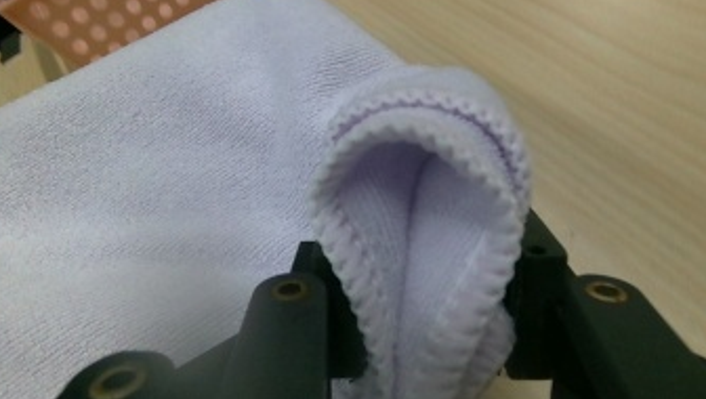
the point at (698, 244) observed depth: 6.0 inches
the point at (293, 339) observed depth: 2.4 inches
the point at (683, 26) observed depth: 7.8 inches
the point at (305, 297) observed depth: 2.8 inches
